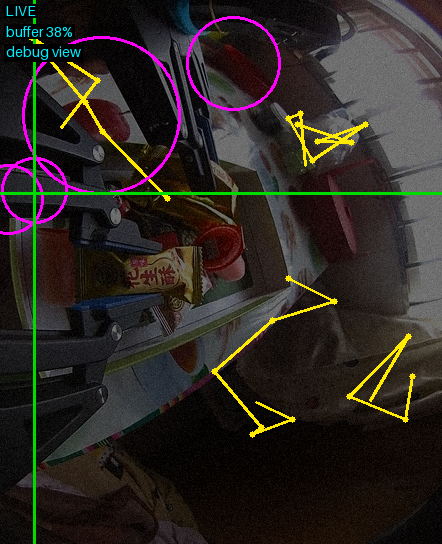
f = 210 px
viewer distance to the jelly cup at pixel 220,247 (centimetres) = 16.8
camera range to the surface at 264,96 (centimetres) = 42.9
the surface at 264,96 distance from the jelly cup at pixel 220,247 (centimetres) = 56.5
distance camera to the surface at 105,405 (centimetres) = 11.3
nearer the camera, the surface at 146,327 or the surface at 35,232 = surface at 35,232
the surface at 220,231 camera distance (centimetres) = 17.5
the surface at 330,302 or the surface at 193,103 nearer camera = surface at 193,103
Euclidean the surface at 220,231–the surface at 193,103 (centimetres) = 11.1
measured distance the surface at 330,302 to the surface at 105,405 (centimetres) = 67.0
